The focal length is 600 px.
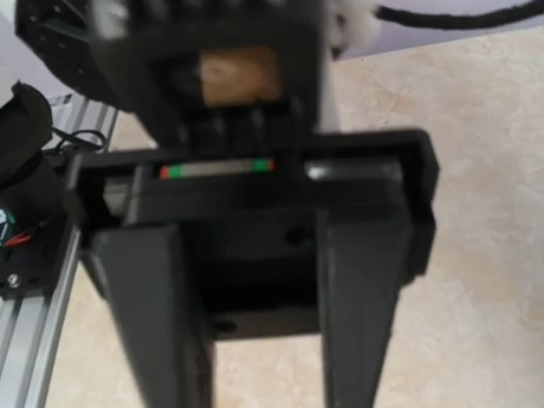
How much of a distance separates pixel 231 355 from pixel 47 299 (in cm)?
18.1

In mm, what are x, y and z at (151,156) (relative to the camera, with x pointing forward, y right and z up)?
(154, -31, 12)

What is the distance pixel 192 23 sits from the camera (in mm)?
84

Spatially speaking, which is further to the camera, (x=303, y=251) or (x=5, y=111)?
(x=5, y=111)

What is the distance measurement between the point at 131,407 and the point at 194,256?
0.970 ft

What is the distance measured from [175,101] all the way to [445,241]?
0.374 metres

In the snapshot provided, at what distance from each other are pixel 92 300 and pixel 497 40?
0.489m

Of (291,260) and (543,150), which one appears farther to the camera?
(543,150)

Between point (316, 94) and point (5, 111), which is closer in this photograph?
point (316, 94)

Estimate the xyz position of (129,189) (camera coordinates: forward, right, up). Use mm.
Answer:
(157, -38, 4)

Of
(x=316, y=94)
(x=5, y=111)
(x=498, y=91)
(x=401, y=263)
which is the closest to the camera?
(x=316, y=94)

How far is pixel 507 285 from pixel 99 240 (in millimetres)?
343

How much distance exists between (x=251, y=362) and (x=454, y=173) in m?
0.233

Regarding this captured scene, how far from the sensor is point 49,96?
74.7 centimetres

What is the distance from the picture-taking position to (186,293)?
5.57 inches

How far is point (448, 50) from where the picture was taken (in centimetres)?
62.7

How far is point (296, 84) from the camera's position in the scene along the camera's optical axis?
4.25 inches

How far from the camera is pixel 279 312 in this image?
0.565ft

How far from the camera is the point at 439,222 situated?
0.464 m

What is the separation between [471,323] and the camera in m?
0.397

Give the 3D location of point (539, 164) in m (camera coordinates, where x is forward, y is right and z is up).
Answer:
(0.483, 0.225, 0.032)

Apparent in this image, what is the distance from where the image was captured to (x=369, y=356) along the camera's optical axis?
12.9cm

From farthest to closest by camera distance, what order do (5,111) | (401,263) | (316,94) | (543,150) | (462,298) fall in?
(543,150) → (5,111) → (462,298) → (401,263) → (316,94)
